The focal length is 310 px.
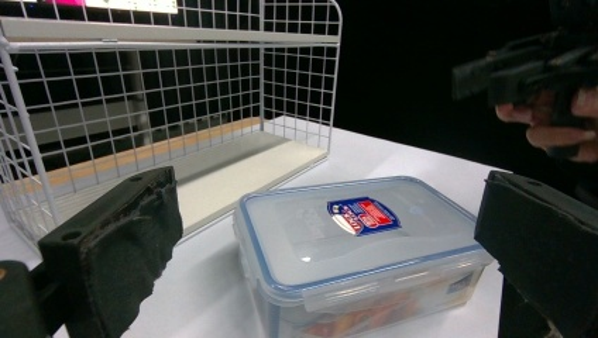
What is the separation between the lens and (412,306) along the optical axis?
228 millimetres

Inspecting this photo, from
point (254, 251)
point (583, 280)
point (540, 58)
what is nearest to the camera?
point (583, 280)

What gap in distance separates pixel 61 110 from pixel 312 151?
35.6 cm

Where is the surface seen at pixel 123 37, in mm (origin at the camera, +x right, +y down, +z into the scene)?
(-119, -90, 206)

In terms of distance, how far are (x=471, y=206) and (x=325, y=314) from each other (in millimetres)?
307

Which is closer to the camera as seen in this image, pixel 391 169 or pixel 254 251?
pixel 254 251

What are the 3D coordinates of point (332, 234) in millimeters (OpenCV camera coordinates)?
(25, 49, 229)

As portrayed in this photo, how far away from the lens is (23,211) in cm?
30.9

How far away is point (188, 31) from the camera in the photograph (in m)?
0.25

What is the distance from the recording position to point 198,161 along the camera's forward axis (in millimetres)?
464

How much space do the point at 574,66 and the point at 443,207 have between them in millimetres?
139

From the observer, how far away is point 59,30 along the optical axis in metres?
0.18

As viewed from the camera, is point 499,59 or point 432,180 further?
point 432,180

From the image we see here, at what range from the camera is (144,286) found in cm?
7.1

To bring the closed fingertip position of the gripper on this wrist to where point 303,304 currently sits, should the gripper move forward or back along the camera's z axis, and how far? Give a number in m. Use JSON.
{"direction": "forward", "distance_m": 0.066}

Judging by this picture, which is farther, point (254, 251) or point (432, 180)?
point (432, 180)

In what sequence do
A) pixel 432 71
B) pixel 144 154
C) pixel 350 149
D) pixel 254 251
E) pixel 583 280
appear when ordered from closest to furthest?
pixel 583 280
pixel 254 251
pixel 144 154
pixel 350 149
pixel 432 71

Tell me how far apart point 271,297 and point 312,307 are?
0.03m

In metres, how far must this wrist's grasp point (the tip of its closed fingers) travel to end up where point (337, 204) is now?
0.16

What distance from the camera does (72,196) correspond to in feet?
1.16

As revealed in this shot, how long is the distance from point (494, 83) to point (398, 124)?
0.57 meters

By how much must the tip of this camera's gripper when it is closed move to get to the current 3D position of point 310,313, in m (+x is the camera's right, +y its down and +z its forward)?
(-0.002, 0.083, 0.079)

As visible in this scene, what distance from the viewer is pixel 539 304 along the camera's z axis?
0.228 ft

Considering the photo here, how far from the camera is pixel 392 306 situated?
0.711ft

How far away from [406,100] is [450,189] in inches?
14.23

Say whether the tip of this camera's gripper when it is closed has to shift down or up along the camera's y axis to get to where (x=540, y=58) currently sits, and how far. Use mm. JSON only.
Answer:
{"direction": "up", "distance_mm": 100}

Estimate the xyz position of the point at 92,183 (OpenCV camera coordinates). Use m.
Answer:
(-0.261, 0.018, 0.384)
